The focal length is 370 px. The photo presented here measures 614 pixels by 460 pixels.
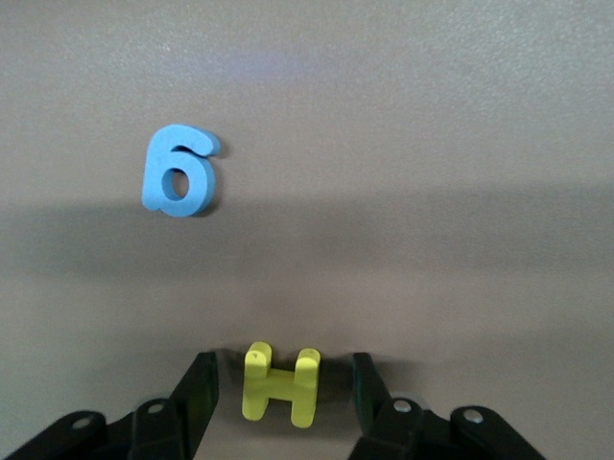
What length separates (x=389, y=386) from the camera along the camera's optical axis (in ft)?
0.498

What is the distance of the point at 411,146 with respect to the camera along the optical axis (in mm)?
130

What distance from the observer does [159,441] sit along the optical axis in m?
0.091

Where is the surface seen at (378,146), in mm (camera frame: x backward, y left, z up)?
(-131, -24, 30)

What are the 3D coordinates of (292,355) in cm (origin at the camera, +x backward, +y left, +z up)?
(-15.3, 0.7, -5.1)

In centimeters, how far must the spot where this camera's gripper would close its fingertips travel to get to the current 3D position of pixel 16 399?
12.7

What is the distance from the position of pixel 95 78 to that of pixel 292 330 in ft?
0.396

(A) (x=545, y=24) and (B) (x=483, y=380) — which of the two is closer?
(A) (x=545, y=24)

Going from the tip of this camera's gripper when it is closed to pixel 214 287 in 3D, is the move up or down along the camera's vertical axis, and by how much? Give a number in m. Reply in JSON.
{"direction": "up", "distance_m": 0.037}

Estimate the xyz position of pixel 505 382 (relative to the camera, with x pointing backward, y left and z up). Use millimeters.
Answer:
(-147, -78, -60)

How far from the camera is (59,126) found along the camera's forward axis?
5.51 inches

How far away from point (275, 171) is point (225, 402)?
0.103m

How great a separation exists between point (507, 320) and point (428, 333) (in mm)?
30

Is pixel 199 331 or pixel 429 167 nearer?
pixel 429 167

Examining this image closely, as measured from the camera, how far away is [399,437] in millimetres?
95

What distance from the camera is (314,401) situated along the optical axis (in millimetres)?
143

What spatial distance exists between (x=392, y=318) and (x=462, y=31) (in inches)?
4.11

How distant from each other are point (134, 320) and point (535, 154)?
16.7 centimetres

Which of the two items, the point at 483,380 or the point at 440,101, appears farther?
the point at 483,380

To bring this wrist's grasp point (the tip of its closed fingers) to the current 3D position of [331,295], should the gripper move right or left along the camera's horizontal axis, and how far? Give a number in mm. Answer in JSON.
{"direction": "right", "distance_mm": 19}

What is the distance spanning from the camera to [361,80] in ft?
0.415

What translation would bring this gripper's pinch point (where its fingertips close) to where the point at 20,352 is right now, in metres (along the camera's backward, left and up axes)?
(-0.001, 0.119, 0.005)

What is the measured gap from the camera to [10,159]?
0.145 m

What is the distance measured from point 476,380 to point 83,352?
16.7cm

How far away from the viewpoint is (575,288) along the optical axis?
5.35 inches
